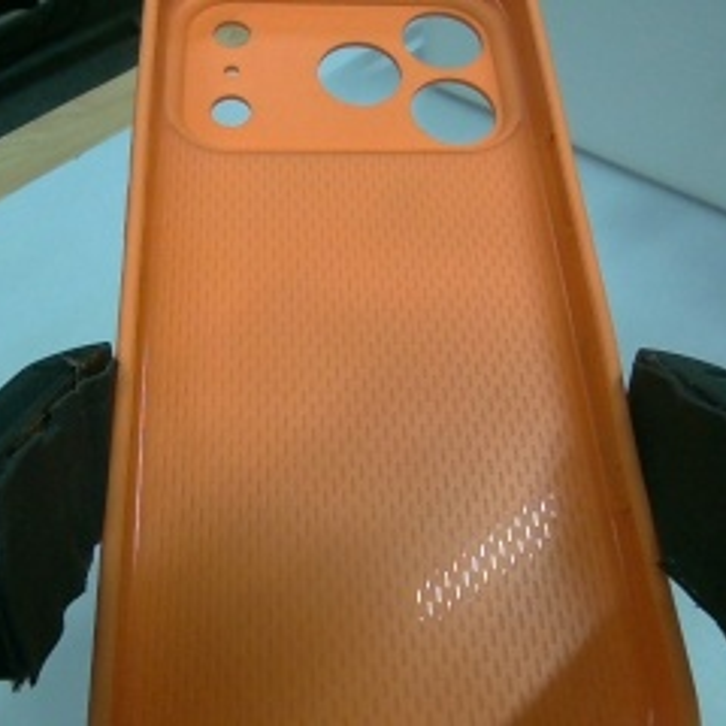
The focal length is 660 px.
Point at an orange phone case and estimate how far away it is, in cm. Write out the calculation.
Location: (382, 546)
Edge pixels: (122, 363), (618, 363)
Span in the image = 618 − 122 = 496 px
Physical span ≈ 6.6 cm
Depth = focal length × physical span / span in the image = 660 × 6.6 / 496 = 8.8 cm
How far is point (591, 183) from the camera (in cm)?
31.6
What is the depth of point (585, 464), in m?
0.09
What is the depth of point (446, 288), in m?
0.10
